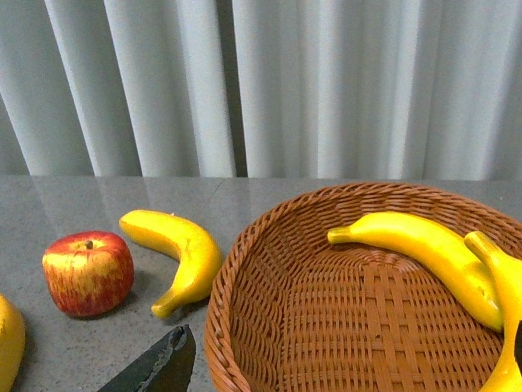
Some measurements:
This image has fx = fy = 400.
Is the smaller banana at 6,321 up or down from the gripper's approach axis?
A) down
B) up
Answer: A) down
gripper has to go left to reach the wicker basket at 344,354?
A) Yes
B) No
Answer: B) No
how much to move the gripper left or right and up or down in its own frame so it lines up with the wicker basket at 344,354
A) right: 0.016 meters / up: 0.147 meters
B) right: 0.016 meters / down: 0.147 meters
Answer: B) right: 0.016 meters / down: 0.147 meters
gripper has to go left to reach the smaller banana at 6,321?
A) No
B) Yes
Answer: B) Yes
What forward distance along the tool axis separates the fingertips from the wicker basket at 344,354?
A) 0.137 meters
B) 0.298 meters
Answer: A) 0.137 meters
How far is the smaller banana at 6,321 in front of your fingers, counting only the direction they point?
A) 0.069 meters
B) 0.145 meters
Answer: B) 0.145 meters
